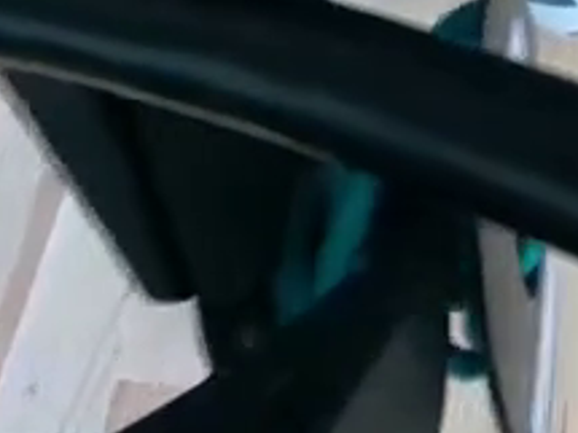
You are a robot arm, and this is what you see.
From the camera, how far is the spot at pixel (375, 380)? Answer in a sentence. -> The camera depth at the spot at pixel (375, 380) is 72 millimeters.
how far away is the spot at pixel (87, 289) from the camera in this shot
Answer in a sentence. -> Measured from the camera, the spot at pixel (87, 289) is 386 millimeters away.
What's the depth of the spot at pixel (552, 20) in this frame? Answer in a sentence. -> The distance from the camera to the spot at pixel (552, 20) is 369 millimeters.
Distance, the spot at pixel (375, 380) to the spot at pixel (178, 310)? Answer in a sentence. -> Measured point to point, the spot at pixel (375, 380) and the spot at pixel (178, 310) are 309 millimeters apart.
Tell me the distance from the camera to the spot at pixel (178, 310). Answer in a sentence. -> The z-distance from the camera to the spot at pixel (178, 310) is 377 millimeters.
Which is nearer to us in this shot, the spot at pixel (205, 264) or the spot at pixel (41, 332)? Answer in a sentence. -> For the spot at pixel (205, 264) versus the spot at pixel (41, 332), closer to the camera is the spot at pixel (205, 264).
Depth of the spot at pixel (345, 326) from the viewer? Answer in a sentence. -> The camera depth at the spot at pixel (345, 326) is 79 millimeters.
Find the real distance, not the image one, between the spot at pixel (41, 332) and the spot at pixel (205, 264). Answer in a sentence. -> The spot at pixel (41, 332) and the spot at pixel (205, 264) are 303 millimeters apart.
